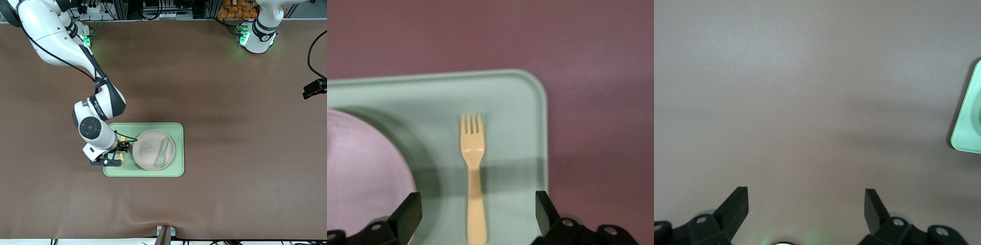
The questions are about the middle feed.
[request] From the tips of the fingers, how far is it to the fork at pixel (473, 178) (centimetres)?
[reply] roughly 5.7 cm
